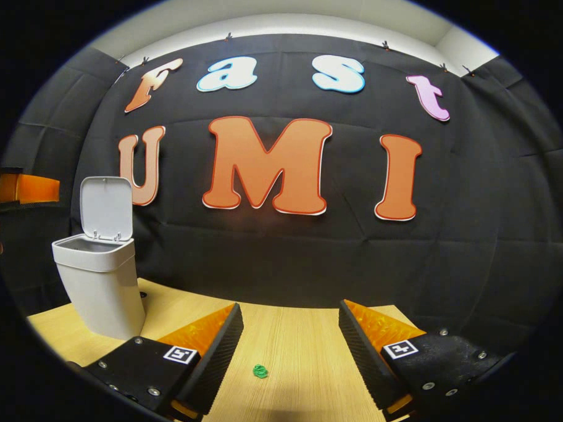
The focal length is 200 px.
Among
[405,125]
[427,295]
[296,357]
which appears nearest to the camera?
[296,357]

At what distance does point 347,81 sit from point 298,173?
41.6 cm

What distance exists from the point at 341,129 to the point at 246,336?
0.719 meters

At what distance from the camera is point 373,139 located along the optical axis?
1.669 ft

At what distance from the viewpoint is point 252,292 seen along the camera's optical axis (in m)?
0.621

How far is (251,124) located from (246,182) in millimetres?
199

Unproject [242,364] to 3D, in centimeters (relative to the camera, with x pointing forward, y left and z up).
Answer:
(31.6, 8.9, -40.2)

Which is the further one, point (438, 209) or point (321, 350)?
point (438, 209)

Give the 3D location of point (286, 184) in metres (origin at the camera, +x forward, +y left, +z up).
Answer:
(0.535, -0.014, 0.082)

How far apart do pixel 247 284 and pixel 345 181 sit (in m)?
0.482

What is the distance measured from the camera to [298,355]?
0.369 meters

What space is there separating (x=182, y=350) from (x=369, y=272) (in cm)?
62.5

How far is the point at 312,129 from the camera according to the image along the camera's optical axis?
0.512 metres

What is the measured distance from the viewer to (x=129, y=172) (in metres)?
0.575

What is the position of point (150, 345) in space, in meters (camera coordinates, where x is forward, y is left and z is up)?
(0.059, 0.066, -0.075)

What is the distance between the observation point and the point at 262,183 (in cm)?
54.0

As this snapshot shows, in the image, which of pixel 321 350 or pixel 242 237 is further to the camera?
pixel 242 237

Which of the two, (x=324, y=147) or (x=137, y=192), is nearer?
(x=324, y=147)

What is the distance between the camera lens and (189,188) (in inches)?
22.41

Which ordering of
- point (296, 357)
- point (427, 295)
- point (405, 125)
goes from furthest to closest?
point (427, 295), point (405, 125), point (296, 357)

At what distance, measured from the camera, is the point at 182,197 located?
575mm

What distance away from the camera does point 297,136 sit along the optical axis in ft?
1.694

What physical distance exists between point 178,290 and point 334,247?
24.24 inches
